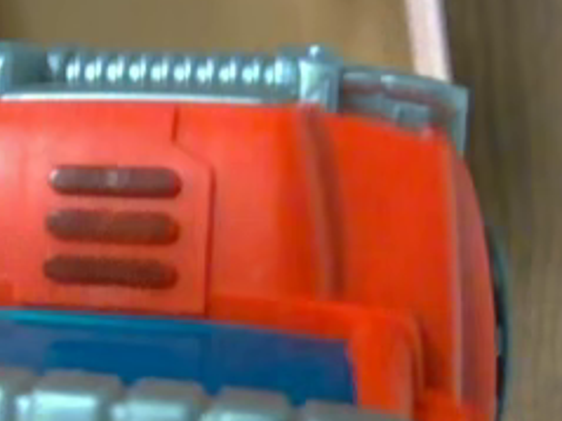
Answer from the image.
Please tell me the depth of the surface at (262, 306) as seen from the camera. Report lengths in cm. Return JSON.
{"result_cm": 7}
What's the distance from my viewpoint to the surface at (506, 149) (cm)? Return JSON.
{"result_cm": 29}
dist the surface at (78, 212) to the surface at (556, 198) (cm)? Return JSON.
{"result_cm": 26}
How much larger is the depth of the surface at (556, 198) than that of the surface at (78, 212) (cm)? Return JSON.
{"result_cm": 23}
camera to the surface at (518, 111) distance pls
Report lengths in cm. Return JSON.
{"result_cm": 29}
